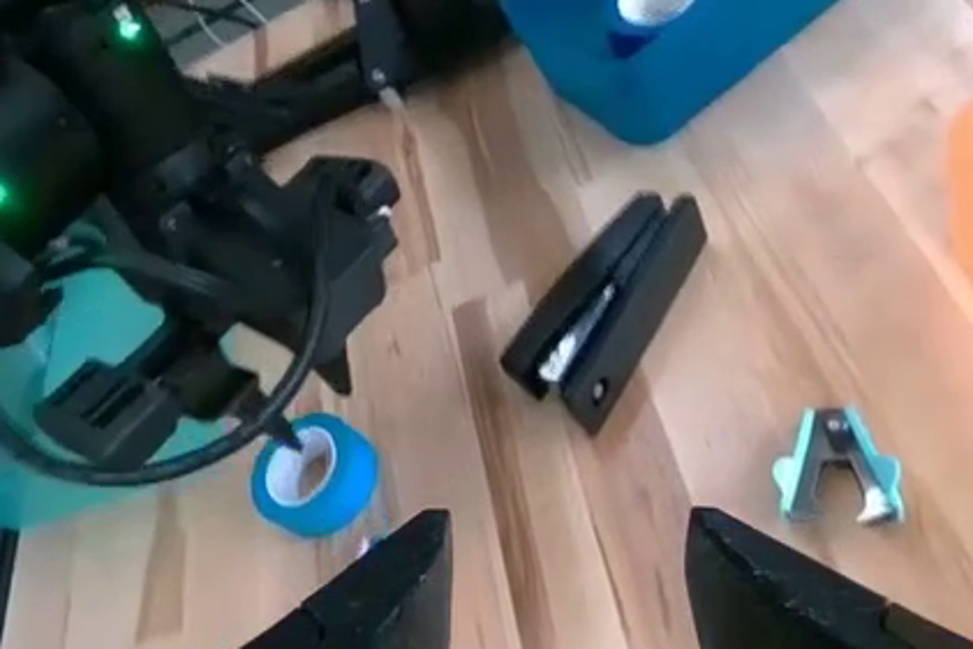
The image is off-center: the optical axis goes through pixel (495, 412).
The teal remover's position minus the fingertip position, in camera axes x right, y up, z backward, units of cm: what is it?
[12.1, -0.5, -19.0]
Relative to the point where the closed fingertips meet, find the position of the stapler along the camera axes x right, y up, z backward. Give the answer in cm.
[3.5, 6.9, -25.0]
